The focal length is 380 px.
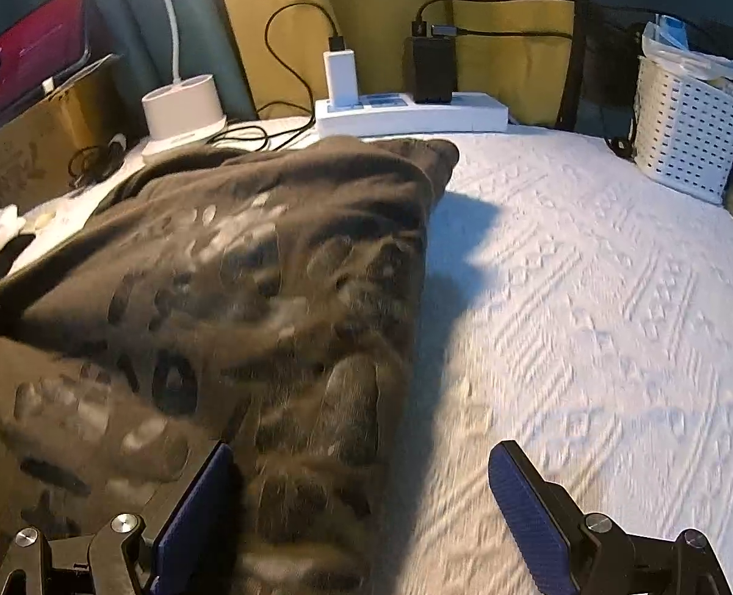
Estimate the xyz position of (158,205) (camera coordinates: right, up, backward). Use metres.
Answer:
(-0.109, 0.052, -0.175)

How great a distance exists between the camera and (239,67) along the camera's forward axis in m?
0.38

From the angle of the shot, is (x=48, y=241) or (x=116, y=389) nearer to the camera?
(x=116, y=389)

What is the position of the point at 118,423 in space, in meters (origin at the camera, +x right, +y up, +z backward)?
(-0.092, -0.044, -0.112)

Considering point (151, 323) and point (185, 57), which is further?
point (185, 57)

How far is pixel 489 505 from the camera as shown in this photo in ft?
0.35

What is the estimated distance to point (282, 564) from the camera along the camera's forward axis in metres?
0.08

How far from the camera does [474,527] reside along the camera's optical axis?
101 millimetres

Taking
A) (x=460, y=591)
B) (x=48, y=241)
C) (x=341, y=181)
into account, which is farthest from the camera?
(x=48, y=241)

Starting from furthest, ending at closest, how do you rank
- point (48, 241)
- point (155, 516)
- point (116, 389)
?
1. point (48, 241)
2. point (116, 389)
3. point (155, 516)

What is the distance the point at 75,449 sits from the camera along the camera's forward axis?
99mm

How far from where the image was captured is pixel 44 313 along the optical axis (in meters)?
0.14

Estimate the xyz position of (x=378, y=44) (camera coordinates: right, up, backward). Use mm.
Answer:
(13, 265, -327)

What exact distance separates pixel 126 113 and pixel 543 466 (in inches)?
23.10

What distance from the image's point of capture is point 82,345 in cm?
13.2

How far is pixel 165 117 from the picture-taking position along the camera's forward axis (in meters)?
0.37

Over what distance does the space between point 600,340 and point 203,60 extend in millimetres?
477

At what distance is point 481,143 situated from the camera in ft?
1.04

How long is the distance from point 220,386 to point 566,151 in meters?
0.35

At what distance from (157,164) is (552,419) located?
291 mm

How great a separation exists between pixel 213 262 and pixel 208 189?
57 mm

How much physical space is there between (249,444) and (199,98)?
41.9 cm

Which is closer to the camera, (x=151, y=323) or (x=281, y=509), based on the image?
(x=281, y=509)
